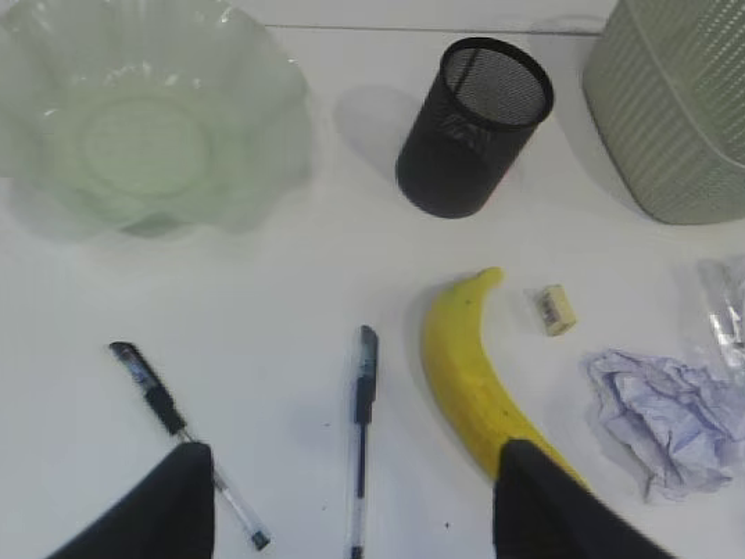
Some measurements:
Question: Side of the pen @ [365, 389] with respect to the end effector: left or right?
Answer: Measured against the claw, the pen @ [365, 389] lies right.

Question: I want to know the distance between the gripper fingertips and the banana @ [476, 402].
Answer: From the end effector fingertips to the banana @ [476, 402] it is 0.311 m.

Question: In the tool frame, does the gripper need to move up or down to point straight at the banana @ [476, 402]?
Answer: In the gripper's frame, the vertical direction toward the banana @ [476, 402] is down.

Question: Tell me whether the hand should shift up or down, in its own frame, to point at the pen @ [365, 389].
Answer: For pointing at the pen @ [365, 389], the required vertical shift in the gripper frame is down.

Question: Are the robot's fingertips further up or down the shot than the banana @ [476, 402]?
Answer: The robot's fingertips are further down in the shot.

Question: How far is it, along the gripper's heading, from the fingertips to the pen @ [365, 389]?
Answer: For the fingertips to be even with the pen @ [365, 389], the arm must advance 0.290 m.

